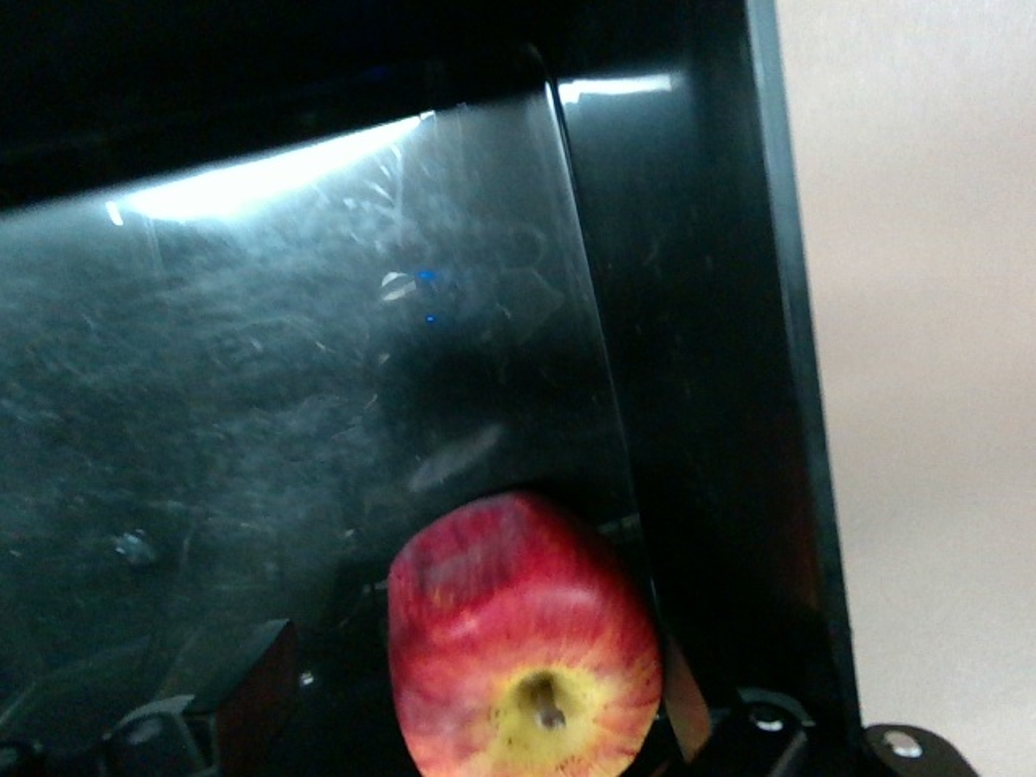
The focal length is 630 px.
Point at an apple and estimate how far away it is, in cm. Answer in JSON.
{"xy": [526, 662], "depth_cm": 13.9}
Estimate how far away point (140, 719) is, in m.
0.105
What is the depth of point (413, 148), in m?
0.168
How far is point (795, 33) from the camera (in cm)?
17.6
